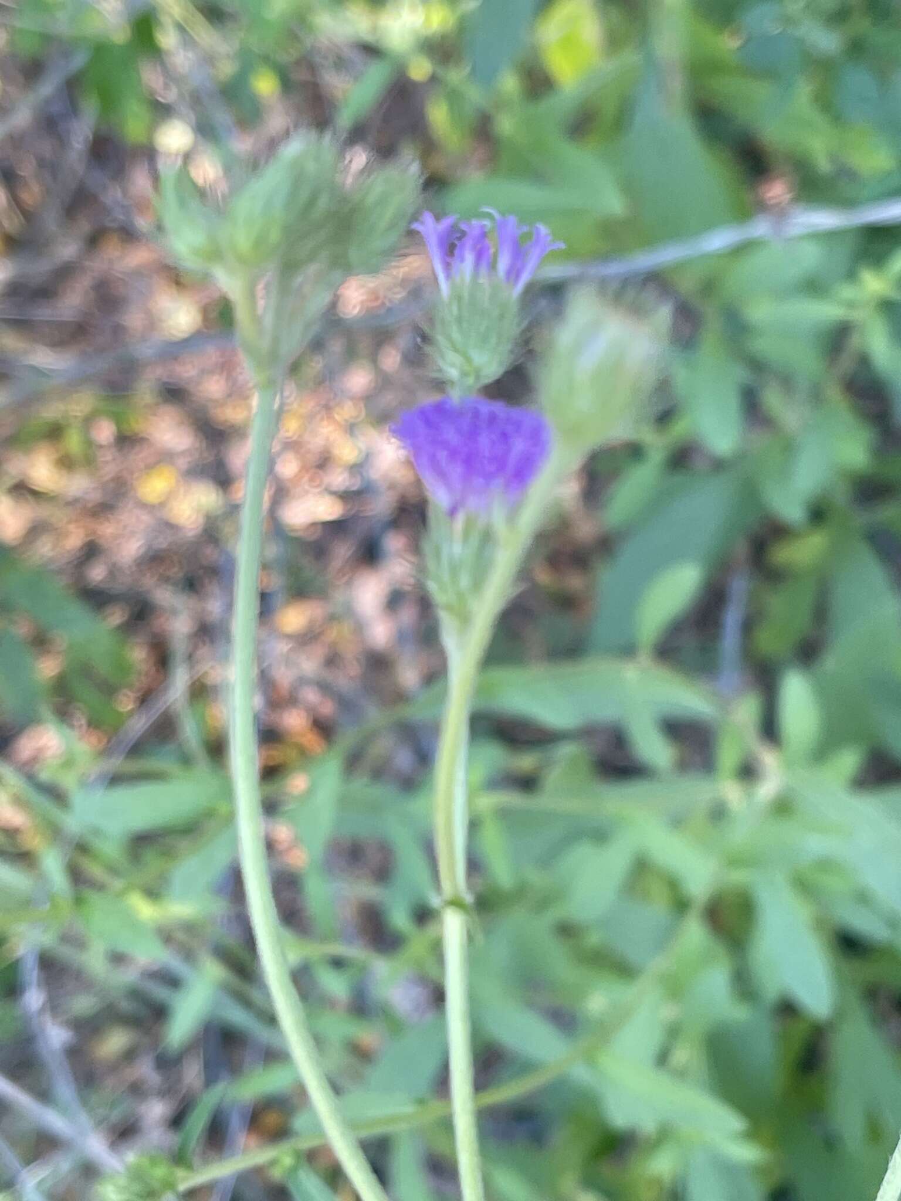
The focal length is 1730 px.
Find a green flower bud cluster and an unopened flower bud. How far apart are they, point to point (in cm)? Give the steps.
Green flower bud cluster: pixel (291, 215), depth ≈ 16.5 cm
Unopened flower bud: pixel (601, 370), depth ≈ 14.7 cm
Difference in the image plane ≈ 3.3 cm
Depth difference = 16.5 - 14.7 = 1.8 cm
Distance = √(difference in the image plane² + depth difference²) = √(3.3² + 1.8²) = 3.8 cm
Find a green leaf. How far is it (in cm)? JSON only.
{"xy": [589, 692], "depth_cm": 29.2}
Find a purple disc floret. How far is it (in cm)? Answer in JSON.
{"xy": [474, 452], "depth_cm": 16.2}
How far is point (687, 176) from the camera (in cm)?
33.0
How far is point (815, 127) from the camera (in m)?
0.311
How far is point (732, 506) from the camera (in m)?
0.361
